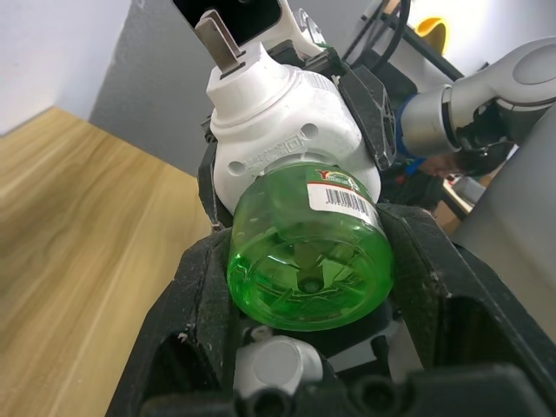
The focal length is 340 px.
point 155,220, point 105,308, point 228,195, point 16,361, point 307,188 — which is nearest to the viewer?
point 307,188

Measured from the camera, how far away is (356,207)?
0.274 feet

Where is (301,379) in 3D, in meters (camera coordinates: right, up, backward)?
(0.022, -0.189, -0.378)

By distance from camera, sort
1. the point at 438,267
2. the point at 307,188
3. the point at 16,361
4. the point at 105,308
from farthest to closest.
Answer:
the point at 105,308 → the point at 16,361 → the point at 307,188 → the point at 438,267

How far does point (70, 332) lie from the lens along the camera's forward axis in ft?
0.88

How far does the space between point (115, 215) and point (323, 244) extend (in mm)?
361

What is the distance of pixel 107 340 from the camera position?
28.2 centimetres

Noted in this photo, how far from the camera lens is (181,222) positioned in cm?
43.8

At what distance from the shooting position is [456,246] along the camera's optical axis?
0.234ft

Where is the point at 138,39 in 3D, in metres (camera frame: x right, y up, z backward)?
(-0.279, 0.330, -0.655)

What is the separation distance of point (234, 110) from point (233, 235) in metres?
0.04

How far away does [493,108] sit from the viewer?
277 mm

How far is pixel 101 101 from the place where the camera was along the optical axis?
2.373 feet

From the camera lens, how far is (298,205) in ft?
0.27

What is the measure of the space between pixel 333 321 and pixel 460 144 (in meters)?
0.27

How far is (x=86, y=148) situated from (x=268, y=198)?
0.43 m

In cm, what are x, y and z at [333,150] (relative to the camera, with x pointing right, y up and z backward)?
(1.6, 1.8, -10.8)

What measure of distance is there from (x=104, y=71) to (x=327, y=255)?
75.5 cm

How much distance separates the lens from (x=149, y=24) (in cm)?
64.3

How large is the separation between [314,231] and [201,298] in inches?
1.11

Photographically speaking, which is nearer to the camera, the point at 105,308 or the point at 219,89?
the point at 219,89

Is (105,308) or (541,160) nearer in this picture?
(541,160)

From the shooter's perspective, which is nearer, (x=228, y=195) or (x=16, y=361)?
(x=228, y=195)
